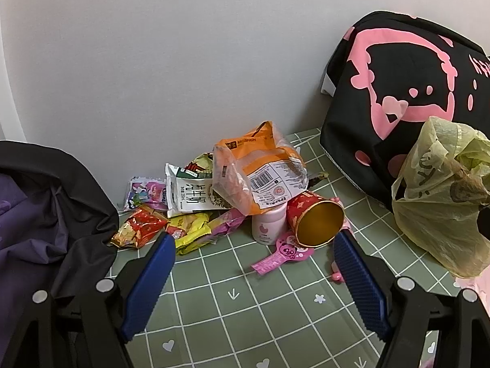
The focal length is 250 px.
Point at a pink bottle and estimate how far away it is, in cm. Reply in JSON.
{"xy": [267, 225], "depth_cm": 33.2}
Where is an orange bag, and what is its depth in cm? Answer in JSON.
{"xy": [256, 168], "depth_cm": 34.4}
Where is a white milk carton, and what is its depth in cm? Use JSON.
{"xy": [189, 192], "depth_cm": 39.9}
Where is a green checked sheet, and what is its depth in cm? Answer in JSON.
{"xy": [239, 323], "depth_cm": 26.1}
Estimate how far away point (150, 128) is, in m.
0.352
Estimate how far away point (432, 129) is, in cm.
30.4
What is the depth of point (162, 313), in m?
0.268
